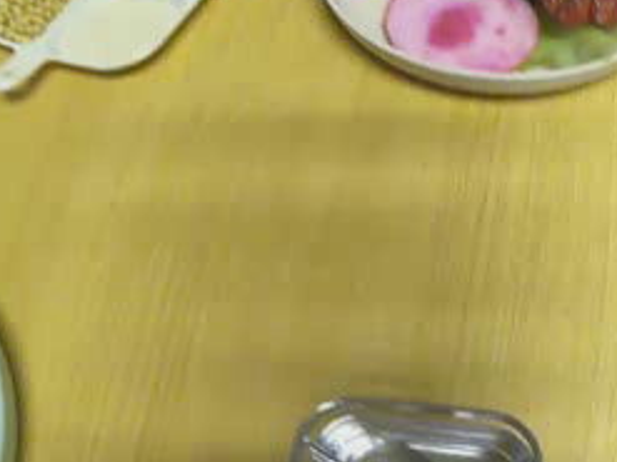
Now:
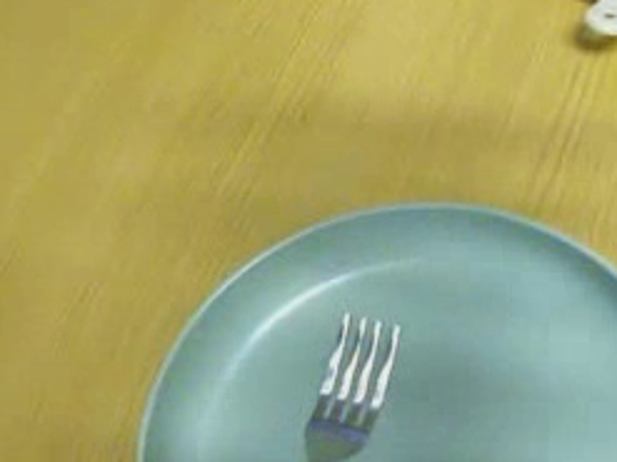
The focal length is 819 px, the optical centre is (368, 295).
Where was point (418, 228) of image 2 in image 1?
out of view
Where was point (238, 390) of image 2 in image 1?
out of view
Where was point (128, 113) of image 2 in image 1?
out of view
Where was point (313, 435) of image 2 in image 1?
out of view
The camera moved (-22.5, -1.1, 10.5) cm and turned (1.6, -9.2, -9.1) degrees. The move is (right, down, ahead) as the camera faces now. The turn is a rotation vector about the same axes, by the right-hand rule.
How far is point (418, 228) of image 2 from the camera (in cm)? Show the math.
In image 1: out of view, so can't triangulate
Depth ≈ 31.8 cm
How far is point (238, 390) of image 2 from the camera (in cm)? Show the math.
In image 1: out of view, so can't triangulate
Depth ≈ 31.5 cm
